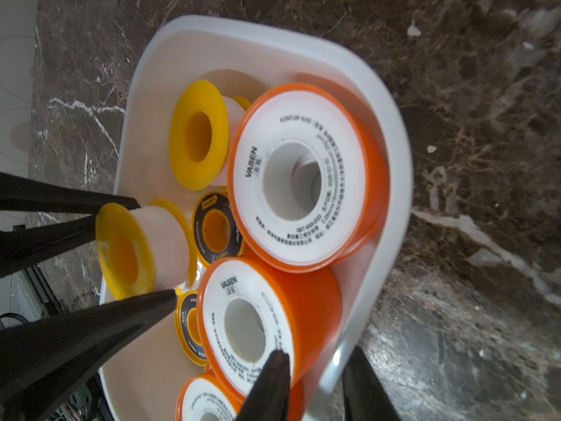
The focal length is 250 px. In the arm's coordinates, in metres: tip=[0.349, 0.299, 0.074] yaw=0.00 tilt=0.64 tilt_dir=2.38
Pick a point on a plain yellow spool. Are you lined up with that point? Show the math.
Plain yellow spool: at (127, 249)
Going straight down, the gripper lands at: (365, 306)
Gap right in the image ≈ -0.107 m
Gap up in the image ≈ 0.034 m
Image right, in the arm's axes = (cos(yaw), sin(yaw)) = (cos(0.00), sin(0.00)) = (1.000, 0.000)
Image up, in the arm's axes = (-sin(yaw), cos(yaw)) = (0.000, 1.000)
Move = gap right * image right + gap up * image up = -0.107 * (1.000, 0.000) + 0.034 * (0.000, 1.000) = (-0.107, 0.034) m
New position = tip + move = (0.349, 0.299) + (-0.107, 0.034) = (0.242, 0.333) m
Distance to move = sqrt((-0.107)^2 + 0.034^2) = 0.112 m
Lined up (within 0.02 m)? 0.112 >= 0.02, so no
